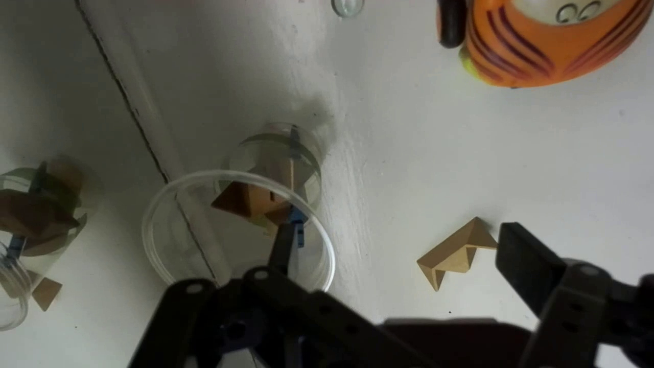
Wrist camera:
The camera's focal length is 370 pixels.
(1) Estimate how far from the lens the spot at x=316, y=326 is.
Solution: Approx. 8.5 cm.
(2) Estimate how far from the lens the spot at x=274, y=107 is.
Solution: Approx. 24.9 cm.
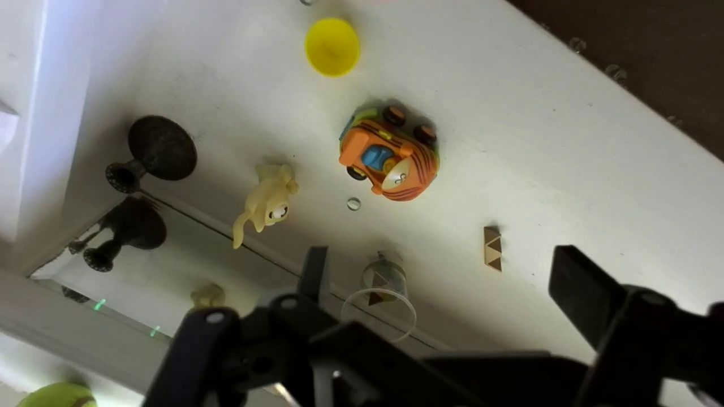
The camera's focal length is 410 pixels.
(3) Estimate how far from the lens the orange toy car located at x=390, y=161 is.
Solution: Approx. 46.3 cm.
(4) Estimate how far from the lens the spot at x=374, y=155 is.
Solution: Approx. 46.2 cm.
